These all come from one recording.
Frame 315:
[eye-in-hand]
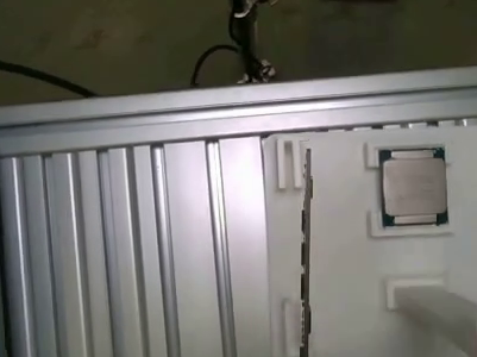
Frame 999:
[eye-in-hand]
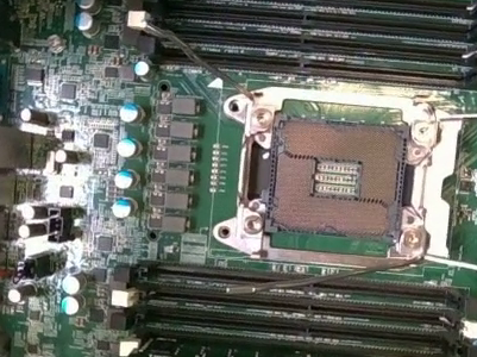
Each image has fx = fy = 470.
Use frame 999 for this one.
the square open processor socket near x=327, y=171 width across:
2.3 inches
